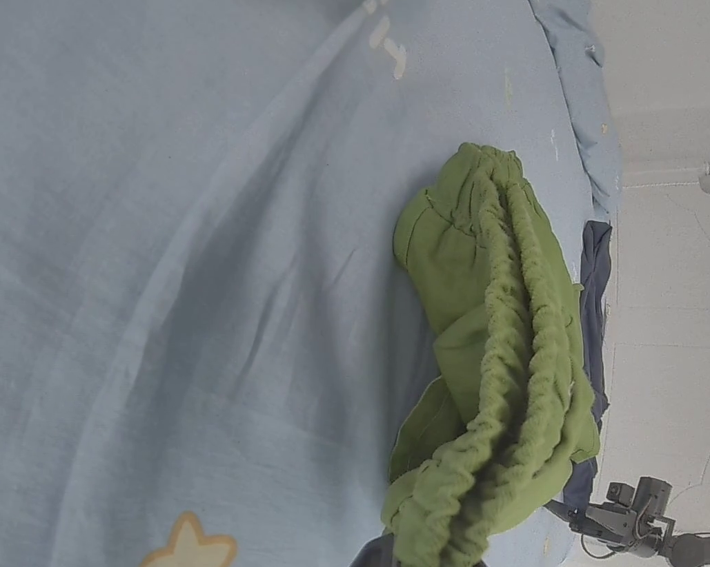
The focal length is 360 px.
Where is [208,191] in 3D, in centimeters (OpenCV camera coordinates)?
(-4.6, -2.9, 11.1)

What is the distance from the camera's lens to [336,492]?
0.137 metres

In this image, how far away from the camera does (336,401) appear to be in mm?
144

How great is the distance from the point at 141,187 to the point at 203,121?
0.030 m

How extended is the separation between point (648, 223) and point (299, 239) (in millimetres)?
1402

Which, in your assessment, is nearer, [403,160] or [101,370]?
[101,370]

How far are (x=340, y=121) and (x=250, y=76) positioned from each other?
0.044 m

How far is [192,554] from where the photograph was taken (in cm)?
9.0

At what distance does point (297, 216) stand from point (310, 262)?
0.059ft

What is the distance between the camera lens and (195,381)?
103 millimetres

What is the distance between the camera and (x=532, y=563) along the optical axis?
1.248 ft

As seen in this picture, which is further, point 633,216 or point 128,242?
point 633,216

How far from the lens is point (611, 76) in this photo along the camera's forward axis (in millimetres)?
1318

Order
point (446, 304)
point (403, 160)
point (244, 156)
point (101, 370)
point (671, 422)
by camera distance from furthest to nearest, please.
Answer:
point (671, 422) > point (403, 160) > point (446, 304) > point (244, 156) > point (101, 370)

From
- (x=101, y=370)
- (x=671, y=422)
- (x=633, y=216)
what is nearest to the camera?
(x=101, y=370)

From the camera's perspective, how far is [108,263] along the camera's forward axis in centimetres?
8.8

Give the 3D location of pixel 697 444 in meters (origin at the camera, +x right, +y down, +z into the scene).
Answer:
(0.903, 0.391, 0.612)

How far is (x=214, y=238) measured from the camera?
11.2 cm

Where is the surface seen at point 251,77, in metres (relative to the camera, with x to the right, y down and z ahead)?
(-0.038, -0.074, 0.123)

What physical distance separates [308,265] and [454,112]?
17.1 centimetres

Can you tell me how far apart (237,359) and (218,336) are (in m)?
0.010

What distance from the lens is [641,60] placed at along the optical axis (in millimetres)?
1192
